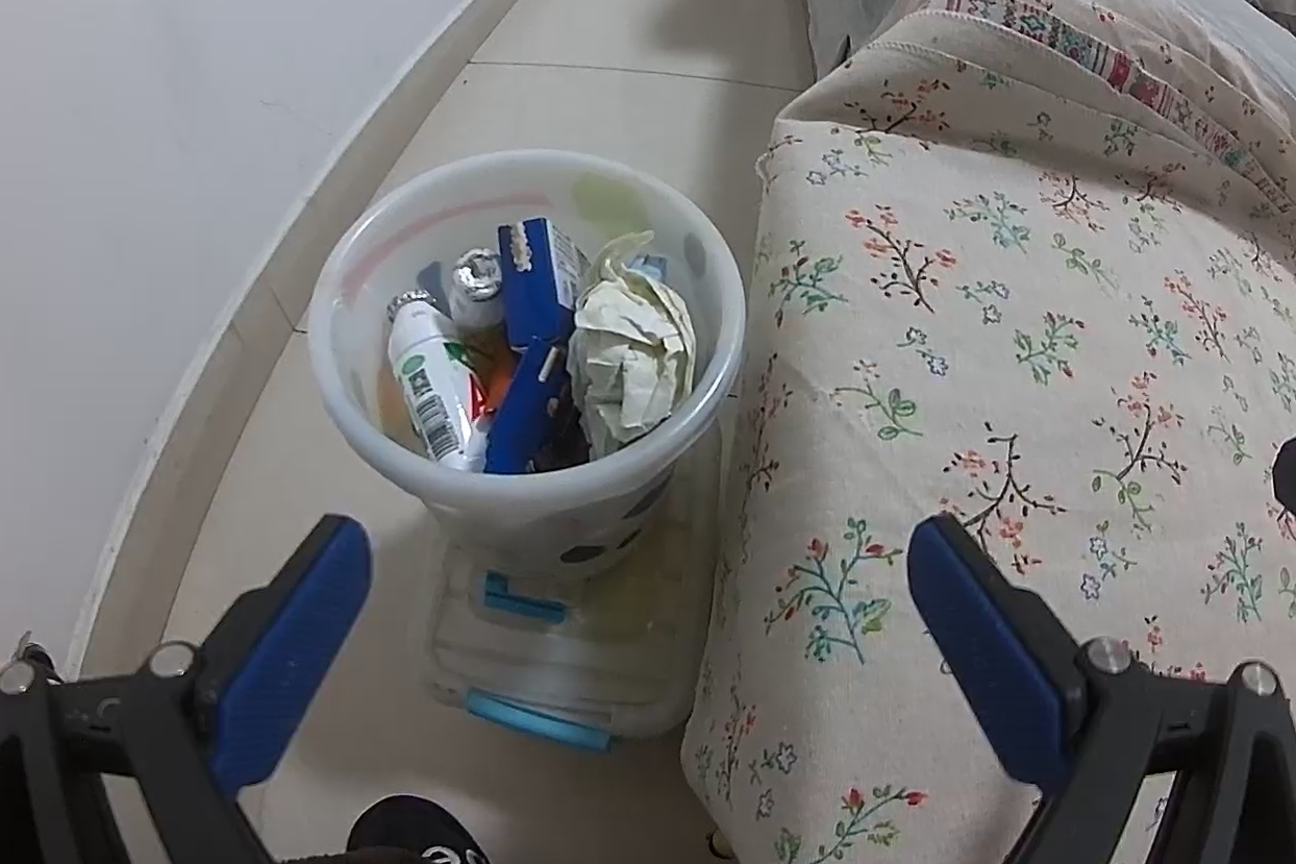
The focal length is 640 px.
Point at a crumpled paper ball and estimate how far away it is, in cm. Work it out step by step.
Position in the image: (632, 350)
Endpoints: (568, 360), (691, 323)
Size in pixels = √((691 − 568)² + (360 − 323)²) = 128 px
Actual size ≈ 4.7 cm
Distance = focal length × actual size ÷ size in pixels = 640 × 4.7 ÷ 128 = 23.5 cm
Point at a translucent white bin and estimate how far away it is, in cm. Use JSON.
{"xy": [372, 272], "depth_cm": 29.1}
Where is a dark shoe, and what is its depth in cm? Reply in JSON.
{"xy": [424, 840], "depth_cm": 32.4}
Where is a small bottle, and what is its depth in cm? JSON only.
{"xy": [476, 288], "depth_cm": 28.7}
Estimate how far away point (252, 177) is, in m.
0.539
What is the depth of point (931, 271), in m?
0.260
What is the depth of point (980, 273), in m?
0.263
